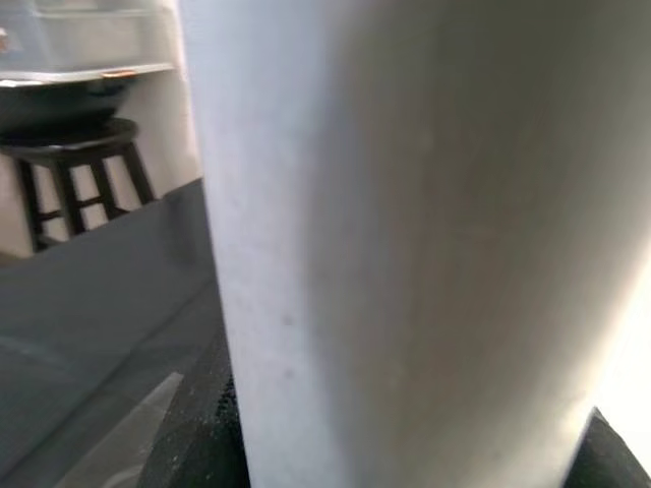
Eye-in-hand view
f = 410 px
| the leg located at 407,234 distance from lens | 1.9 inches |
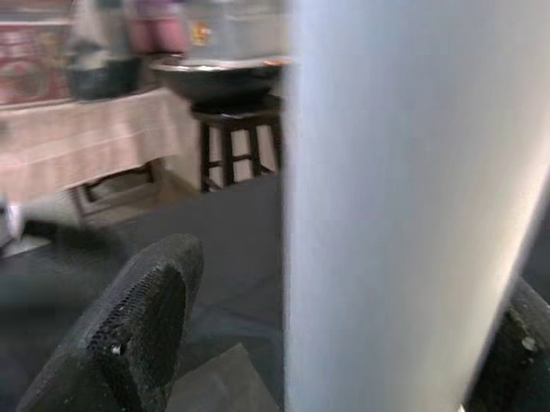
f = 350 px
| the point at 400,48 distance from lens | 1.3 inches |
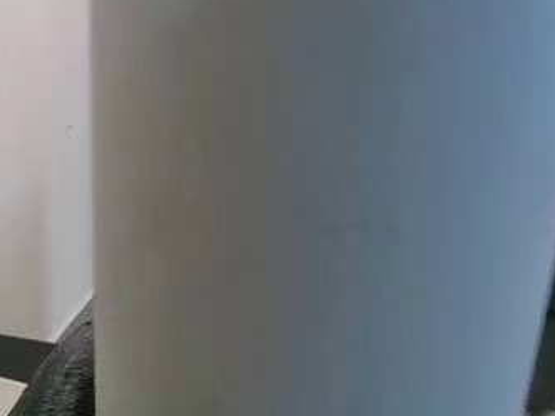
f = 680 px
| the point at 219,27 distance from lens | 2.1 inches |
